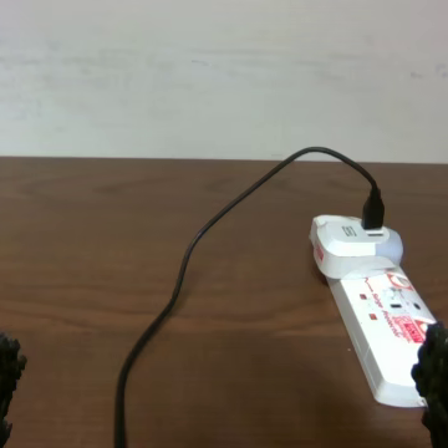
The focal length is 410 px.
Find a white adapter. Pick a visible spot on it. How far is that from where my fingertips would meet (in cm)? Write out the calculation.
Where the fingertips would meet: at (206, 370), depth ≈ 9.5 cm
White adapter: at (387, 316), depth ≈ 29.1 cm
Forward = object depth - fingertip depth = 29.1 - 9.5 = 19.6 cm
Right of the fingertips ≈ 13.0 cm
Down from the fingertips ≈ 3.4 cm
Straight-line distance = √(forward² + right² + down²) = √(19.6² + 13.0² + 3.4²) = 23.8 cm
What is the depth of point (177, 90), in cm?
56.7
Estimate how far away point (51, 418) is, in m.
0.255
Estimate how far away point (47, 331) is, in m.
0.318
